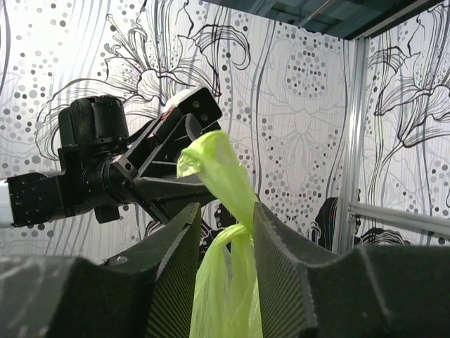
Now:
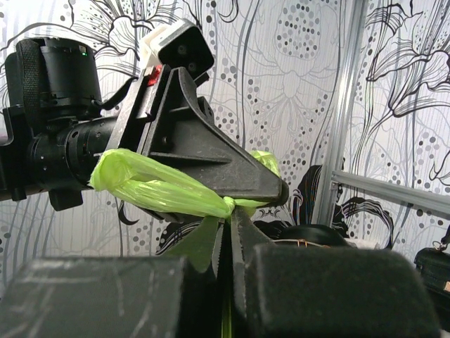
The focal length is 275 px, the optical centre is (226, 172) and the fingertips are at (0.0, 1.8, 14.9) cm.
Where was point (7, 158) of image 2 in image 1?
[63, 184]
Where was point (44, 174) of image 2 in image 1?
[89, 195]
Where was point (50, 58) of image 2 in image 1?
[97, 110]
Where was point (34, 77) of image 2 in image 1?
[87, 125]
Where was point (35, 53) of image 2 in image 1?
[89, 108]
